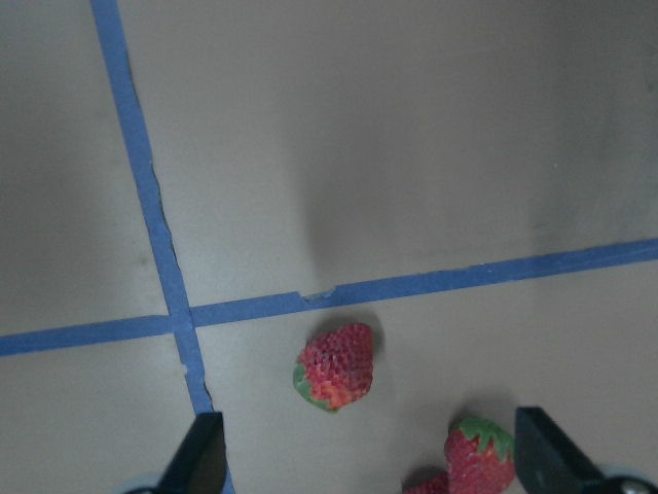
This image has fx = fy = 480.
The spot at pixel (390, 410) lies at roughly 0.226m from the camera.
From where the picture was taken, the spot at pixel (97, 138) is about 0.192m away.
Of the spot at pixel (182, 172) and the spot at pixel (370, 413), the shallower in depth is the spot at pixel (182, 172).
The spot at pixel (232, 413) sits 0.225m from the camera.
